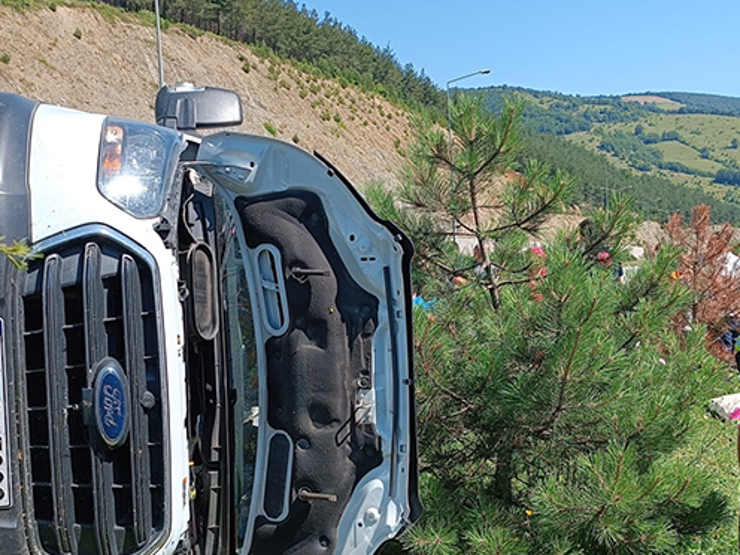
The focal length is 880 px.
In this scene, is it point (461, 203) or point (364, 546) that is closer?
point (364, 546)

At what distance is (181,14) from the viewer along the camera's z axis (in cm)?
6579

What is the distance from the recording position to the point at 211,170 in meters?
3.70

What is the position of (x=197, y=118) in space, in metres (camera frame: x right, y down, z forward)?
(-0.86, -0.79, 4.46)

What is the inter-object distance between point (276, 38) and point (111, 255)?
72594mm

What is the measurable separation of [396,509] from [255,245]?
4.22 feet

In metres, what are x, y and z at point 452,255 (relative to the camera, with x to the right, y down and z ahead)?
(0.43, -0.11, 4.58)

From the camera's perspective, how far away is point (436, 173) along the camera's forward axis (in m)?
4.52

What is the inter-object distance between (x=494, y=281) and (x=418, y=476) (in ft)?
3.84

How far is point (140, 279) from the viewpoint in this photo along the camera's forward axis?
3177 mm

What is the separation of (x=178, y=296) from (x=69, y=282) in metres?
0.40

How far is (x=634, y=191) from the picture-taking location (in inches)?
181

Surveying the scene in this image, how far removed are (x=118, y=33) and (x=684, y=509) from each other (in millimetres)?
56816

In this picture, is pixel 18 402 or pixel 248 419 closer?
pixel 18 402

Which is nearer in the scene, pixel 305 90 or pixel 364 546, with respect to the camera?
pixel 364 546

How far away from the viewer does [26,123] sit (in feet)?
10.5

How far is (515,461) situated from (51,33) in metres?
52.3

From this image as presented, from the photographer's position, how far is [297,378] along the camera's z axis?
3.77m

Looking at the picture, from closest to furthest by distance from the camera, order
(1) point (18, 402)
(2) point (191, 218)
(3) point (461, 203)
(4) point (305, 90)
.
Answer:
(1) point (18, 402), (2) point (191, 218), (3) point (461, 203), (4) point (305, 90)

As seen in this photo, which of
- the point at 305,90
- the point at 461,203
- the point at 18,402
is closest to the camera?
the point at 18,402

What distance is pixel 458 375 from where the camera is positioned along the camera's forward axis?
4.07 metres

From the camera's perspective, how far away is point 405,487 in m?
3.63

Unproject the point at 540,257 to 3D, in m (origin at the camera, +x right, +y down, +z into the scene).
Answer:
(0.87, -0.10, 4.48)
